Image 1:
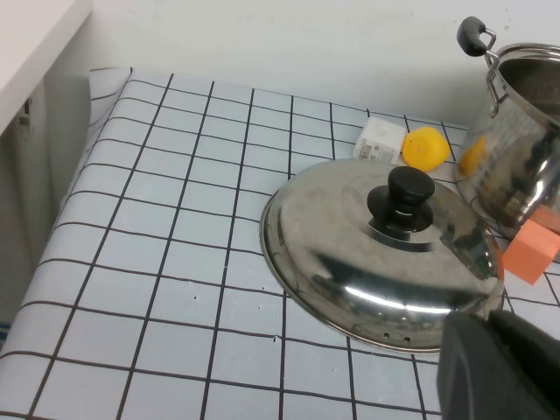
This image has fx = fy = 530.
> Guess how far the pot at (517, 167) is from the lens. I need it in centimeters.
~52 centimeters
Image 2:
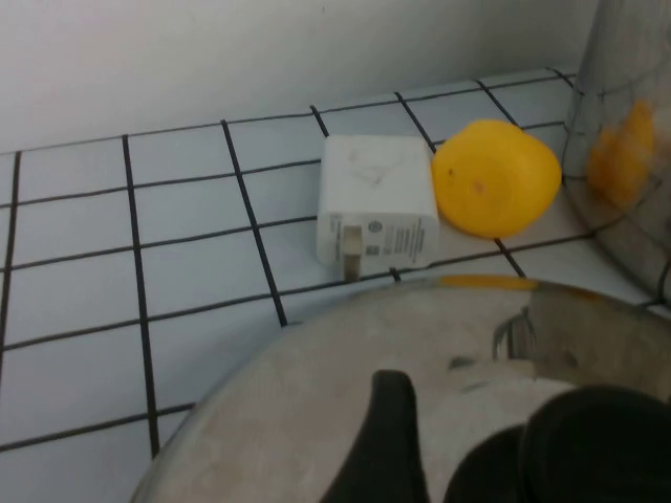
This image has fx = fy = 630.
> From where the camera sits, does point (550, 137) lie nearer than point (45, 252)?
no
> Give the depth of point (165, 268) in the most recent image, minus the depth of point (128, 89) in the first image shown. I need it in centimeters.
-34 centimeters
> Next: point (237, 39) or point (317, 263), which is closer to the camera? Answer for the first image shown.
point (317, 263)
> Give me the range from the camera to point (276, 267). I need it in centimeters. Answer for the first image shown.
~44 centimeters
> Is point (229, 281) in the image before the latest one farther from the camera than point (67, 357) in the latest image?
yes
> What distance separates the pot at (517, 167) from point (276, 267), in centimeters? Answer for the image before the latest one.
~26 centimeters
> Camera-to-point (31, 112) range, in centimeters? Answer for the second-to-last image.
~67 centimeters
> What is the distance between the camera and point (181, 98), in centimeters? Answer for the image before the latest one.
~65 centimeters
